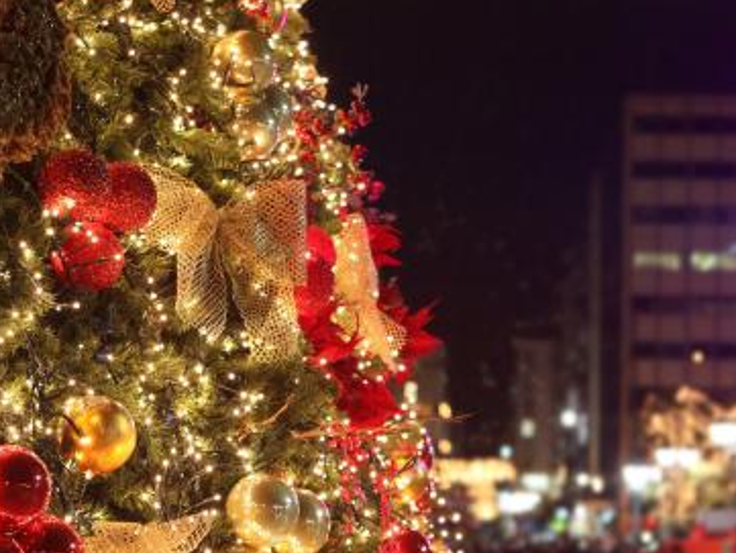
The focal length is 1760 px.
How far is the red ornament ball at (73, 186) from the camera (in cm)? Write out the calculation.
Edge pixels: (38, 180), (108, 180)
Real size ≈ 15.0 cm
Size in the image = 108 − 38 = 70 px
Depth = focal length × real size / size in the image = 1760 × 15.0 / 70 = 377.1 cm
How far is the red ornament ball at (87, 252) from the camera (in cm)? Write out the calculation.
Edge pixels: (50, 259), (125, 259)
Real size ≈ 16.4 cm
Size in the image = 125 − 50 = 75 px
Depth = focal length × real size / size in the image = 1760 × 16.4 / 75 = 384.9 cm
